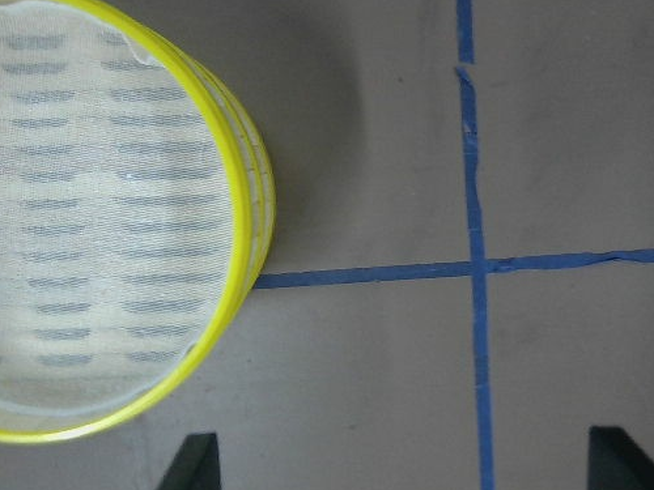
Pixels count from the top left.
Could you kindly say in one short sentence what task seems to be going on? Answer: The gripper may be approaching or moving a round item over a taped surface, though the exact task isn't clear.
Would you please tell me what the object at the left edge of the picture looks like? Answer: A round, yellow-rimmed object with a pale, striped woven surface
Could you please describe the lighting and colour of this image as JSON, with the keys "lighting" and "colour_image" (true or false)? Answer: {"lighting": "dim", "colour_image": true}
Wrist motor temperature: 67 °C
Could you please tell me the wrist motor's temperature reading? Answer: 67 °C
How do the spot at pixel 454,90 and the point at 66,214 compare, which is closer to the camera? Answer: Looking at the spot at pixel 454,90 and the point at 66,214, what sits nearer the lens is the point at 66,214.
